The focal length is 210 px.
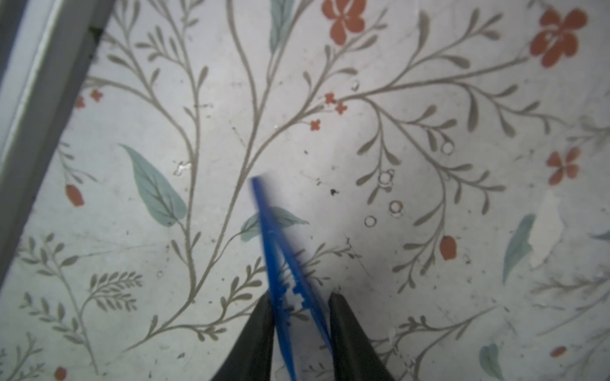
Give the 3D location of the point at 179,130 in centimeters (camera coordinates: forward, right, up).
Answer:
(8.0, -4.7, 2.0)

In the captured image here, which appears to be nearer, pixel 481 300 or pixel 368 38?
pixel 368 38

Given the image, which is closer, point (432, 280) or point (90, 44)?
point (90, 44)

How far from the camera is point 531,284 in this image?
0.10 meters

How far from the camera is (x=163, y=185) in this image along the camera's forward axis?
0.09m

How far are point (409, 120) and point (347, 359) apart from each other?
3.12 inches

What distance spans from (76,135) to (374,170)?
0.375 feet

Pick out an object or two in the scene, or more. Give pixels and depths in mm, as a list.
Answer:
- dark blue tweezers (270,230): 88 mm
- desk (396,132): 82 mm

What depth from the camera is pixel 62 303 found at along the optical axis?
0.310 feet

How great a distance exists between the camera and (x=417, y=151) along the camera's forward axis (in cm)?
8.4

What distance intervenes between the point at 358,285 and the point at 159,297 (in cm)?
9.0

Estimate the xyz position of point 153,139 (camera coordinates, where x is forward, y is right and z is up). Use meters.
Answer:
(0.081, -0.057, 0.016)

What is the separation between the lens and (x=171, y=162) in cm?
8.3

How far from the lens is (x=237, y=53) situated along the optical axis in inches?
2.96

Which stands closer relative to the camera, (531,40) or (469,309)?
(531,40)

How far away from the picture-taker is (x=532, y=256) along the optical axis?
9.5 cm

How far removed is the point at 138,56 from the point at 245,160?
5.0cm

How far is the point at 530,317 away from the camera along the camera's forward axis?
0.10 meters
